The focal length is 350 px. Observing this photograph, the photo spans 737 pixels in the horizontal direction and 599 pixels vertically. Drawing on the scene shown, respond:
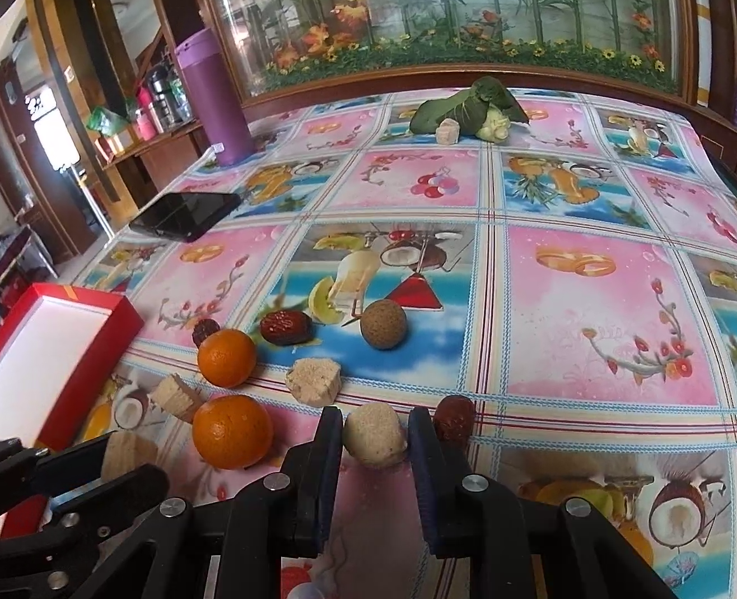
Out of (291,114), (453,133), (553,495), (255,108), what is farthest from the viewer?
(255,108)

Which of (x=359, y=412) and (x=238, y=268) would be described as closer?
(x=359, y=412)

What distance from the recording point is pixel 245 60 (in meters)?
1.15

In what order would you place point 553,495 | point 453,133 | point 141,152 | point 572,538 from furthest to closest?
1. point 141,152
2. point 453,133
3. point 553,495
4. point 572,538

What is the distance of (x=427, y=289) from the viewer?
0.19 m

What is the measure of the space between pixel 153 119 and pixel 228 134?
4.765 feet

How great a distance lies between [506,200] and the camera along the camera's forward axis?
240 millimetres

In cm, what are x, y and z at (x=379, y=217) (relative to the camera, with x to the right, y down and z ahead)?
(0.8, -6.1, 25.1)

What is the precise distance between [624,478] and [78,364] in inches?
11.93

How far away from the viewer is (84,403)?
16.7 cm

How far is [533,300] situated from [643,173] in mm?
257

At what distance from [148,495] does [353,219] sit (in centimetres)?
22.0

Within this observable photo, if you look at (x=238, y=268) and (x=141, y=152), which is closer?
(x=238, y=268)

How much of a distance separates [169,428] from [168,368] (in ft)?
0.15

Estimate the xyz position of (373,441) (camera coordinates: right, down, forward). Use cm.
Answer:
(0.2, 4.7, 10.8)

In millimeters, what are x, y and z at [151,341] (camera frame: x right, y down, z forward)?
(-154, 27, 208)

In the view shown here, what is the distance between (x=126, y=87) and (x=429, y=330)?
7.723 ft

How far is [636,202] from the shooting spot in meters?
0.22

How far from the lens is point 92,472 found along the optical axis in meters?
0.10

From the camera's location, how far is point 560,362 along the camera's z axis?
139 mm

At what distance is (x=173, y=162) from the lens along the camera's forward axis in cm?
134.0

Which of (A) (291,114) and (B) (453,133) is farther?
(A) (291,114)

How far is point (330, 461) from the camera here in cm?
8.7
